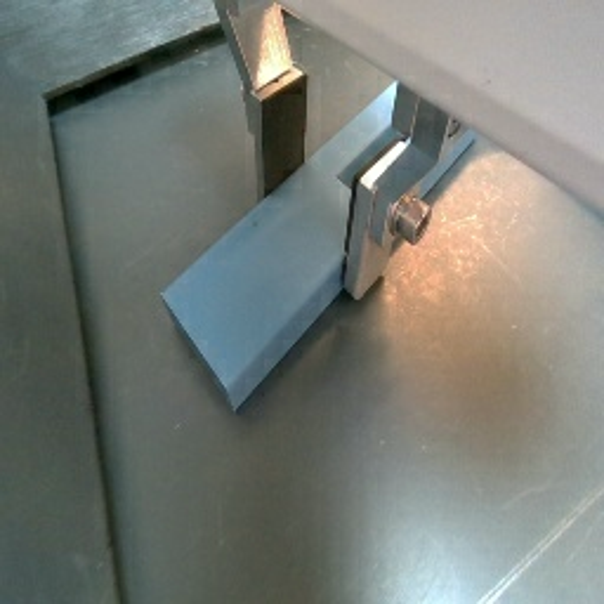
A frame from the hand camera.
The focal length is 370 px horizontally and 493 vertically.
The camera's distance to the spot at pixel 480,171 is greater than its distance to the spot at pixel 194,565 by 2.5 inches.
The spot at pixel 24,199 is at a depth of 5.9 inches.
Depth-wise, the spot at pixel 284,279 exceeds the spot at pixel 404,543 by 1.4 inches.
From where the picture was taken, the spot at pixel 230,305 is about 5.4 inches away.
